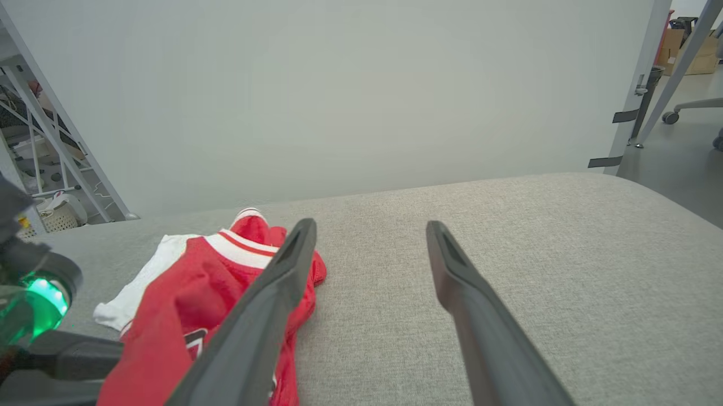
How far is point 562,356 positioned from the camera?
0.553 ft

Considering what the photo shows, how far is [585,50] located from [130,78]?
799 mm

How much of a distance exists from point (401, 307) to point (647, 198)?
0.32 meters

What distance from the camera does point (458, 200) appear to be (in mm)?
338

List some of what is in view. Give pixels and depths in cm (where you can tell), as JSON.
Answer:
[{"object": "metal rack", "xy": [44, 141]}, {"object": "post", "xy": [637, 84], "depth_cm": 44.0}, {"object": "garment", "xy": [187, 281]}]

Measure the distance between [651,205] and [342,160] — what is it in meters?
0.45

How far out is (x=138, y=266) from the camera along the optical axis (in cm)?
29.9

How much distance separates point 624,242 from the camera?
0.25 meters

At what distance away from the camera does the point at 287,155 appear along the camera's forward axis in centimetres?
56.8

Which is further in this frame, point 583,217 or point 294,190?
point 294,190

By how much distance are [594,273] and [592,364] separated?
0.09 meters

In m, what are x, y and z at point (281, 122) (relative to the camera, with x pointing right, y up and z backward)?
(-0.152, 0.152, -0.531)

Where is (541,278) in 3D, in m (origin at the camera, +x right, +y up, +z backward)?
(0.146, -0.063, -0.221)

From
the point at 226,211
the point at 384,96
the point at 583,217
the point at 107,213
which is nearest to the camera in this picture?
the point at 583,217

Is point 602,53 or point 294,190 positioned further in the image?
point 294,190

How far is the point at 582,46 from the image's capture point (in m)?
0.42

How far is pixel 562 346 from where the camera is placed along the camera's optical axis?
0.570 feet

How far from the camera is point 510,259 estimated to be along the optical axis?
0.797 ft
